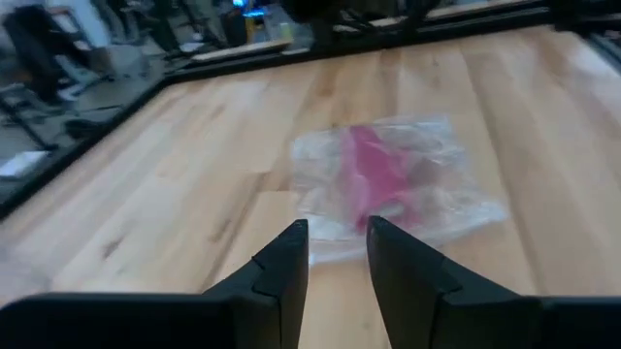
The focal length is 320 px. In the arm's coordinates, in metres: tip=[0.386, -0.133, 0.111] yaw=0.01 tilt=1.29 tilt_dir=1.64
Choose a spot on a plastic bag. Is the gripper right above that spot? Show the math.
Plastic bag: pixel (382, 169)
Going straight down, the gripper lands: below the image
Offset right in the image ≈ 0.035 m
Offset up in the image ≈ 0.172 m
Image right, in the arm's axes = (cos(yaw), sin(yaw)) = (cos(0.01), sin(0.01)) = (1.000, 0.010)
Image up, in the arm's axes = (-sin(yaw), cos(yaw)) = (-0.010, 1.000)
Move = offset right × image right + offset up × image up = 0.035 × (1.000, 0.010) + 0.172 × (-0.010, 1.000) = (0.033, 0.172) m
New position = tip + move = (0.386, -0.133) + (0.033, 0.172) = (0.419, 0.039) m
Distance to move = √(0.033² + 0.172²) = 0.175 m
Lined up (within 0.02 m)? 0.175 ≥ 0.02, so no
